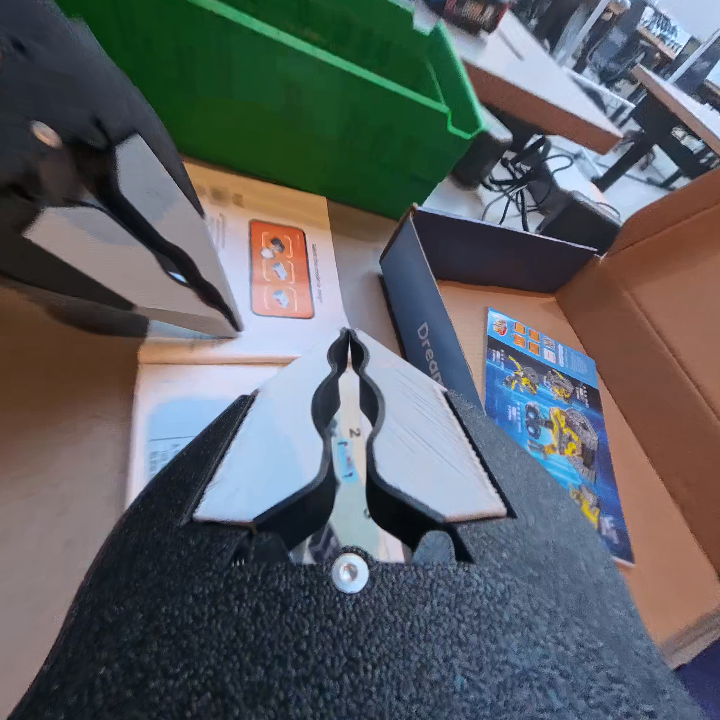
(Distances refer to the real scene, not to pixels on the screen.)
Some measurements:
spatial distance pixel <191, 14> to pixel <5, 228>: 17.9 centimetres
farther target (pixel <512, 42>, pixel <191, 14>): pixel <512, 42>
pixel <699, 51> depth (from camera): 229.7 centimetres
pixel <283, 347> depth value: 21.5 centimetres
pixel <5, 228> camera depth: 10.5 centimetres
distance between pixel <699, 51> and pixel <512, 42>: 300.4 centimetres
